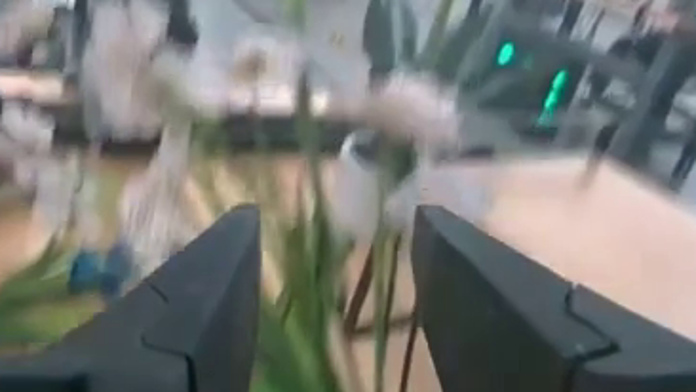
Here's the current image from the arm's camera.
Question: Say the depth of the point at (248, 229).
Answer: 9.4 centimetres.

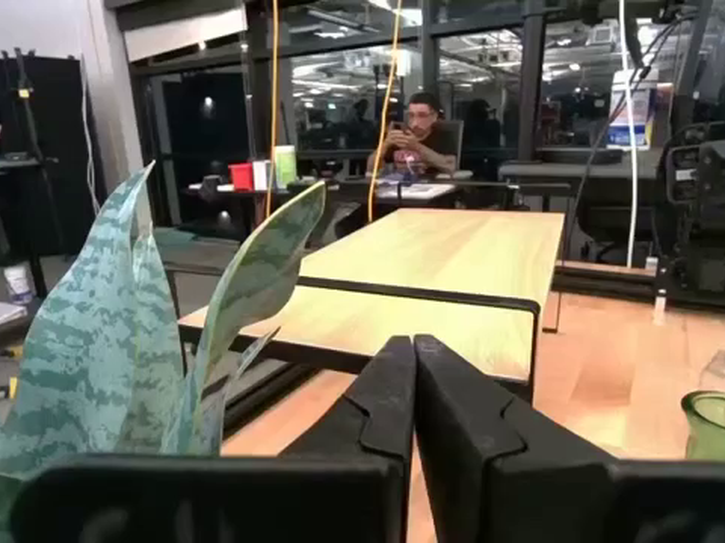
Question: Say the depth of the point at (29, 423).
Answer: 13.3 centimetres.

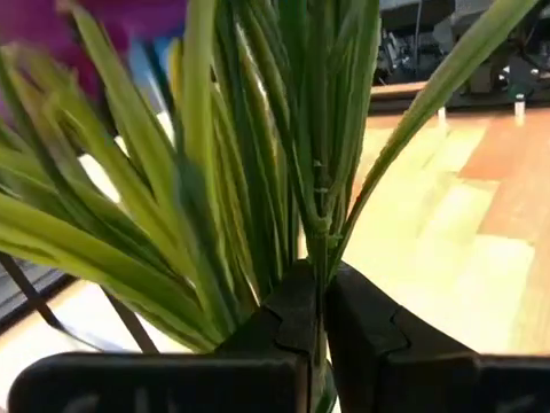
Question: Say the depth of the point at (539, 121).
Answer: 49.3 centimetres.

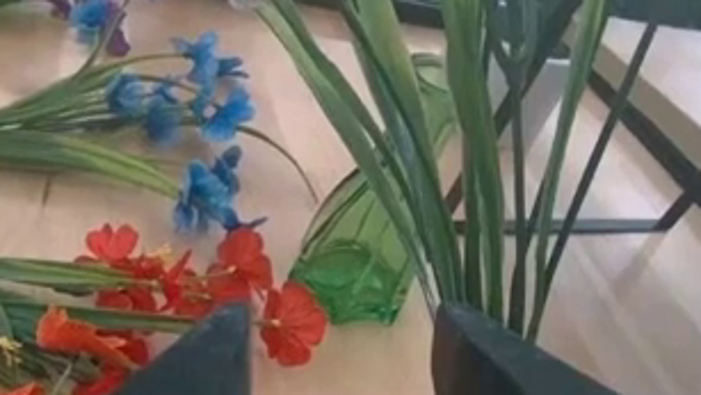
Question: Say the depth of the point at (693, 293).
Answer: 49.8 centimetres.

